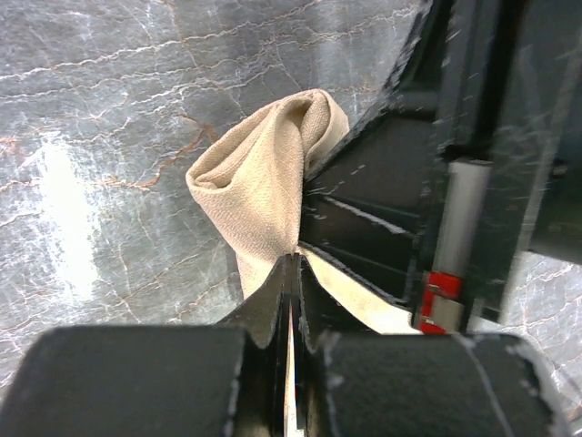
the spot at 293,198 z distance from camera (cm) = 15
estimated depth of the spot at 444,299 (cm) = 9
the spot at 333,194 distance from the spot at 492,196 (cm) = 6
